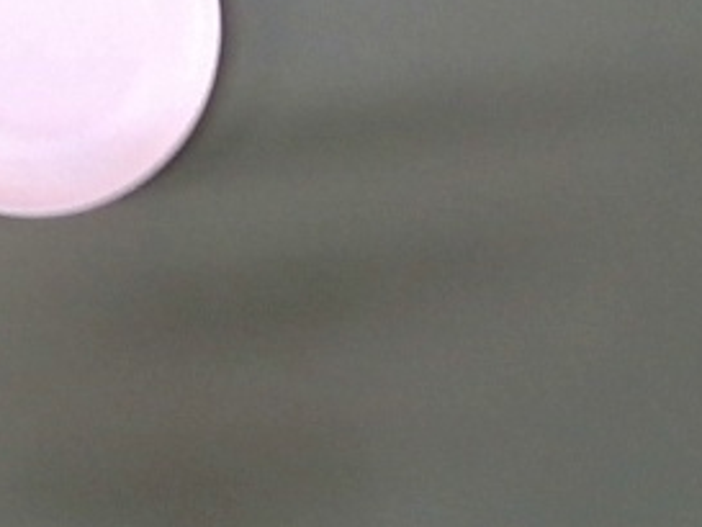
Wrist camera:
The camera is separated from point x=335, y=224 by 53.6cm.
In the real scene, point x=335, y=224 and point x=546, y=19 are separated by 15.1cm, point to point.
The distance from the camera to point x=675, y=515 is 60.6cm.
